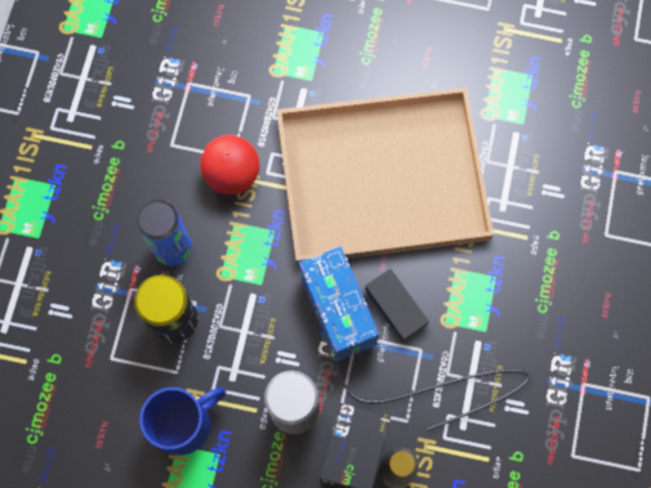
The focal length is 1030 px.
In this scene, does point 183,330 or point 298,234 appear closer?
point 183,330

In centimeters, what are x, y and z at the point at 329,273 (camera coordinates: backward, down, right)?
(-136.9, 3.9, 0.5)

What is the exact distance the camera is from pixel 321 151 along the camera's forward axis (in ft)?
4.90

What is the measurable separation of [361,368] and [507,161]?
0.37 metres

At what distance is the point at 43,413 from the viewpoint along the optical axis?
4.569 feet

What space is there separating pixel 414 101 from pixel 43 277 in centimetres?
58.2

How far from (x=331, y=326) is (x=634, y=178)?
504 millimetres

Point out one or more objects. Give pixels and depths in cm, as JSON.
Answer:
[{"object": "tray", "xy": [384, 174], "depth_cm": 148.3}, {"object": "can", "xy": [164, 232], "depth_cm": 132.4}]

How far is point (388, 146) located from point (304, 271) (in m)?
0.25

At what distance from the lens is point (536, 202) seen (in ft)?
4.83

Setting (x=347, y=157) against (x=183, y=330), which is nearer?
(x=183, y=330)

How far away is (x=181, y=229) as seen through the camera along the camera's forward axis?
4.452ft

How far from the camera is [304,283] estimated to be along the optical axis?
1.41m

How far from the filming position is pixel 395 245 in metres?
1.43

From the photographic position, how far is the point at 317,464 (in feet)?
4.49

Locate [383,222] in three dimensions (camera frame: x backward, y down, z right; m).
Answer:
(-1.462, -0.031, 0.082)

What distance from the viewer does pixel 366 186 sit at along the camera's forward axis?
4.850 ft
